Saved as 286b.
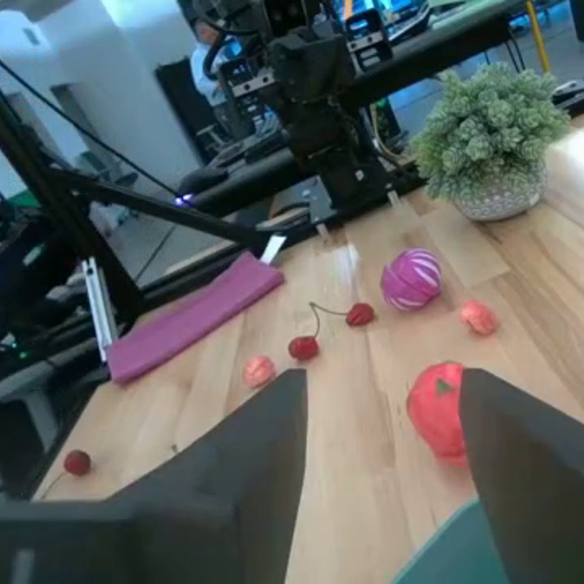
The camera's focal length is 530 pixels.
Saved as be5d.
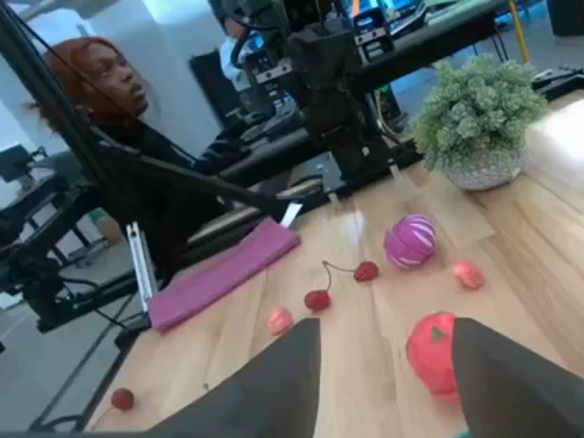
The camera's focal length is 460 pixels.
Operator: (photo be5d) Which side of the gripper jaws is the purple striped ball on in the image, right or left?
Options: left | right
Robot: right
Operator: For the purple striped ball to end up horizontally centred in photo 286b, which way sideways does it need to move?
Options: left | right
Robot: left
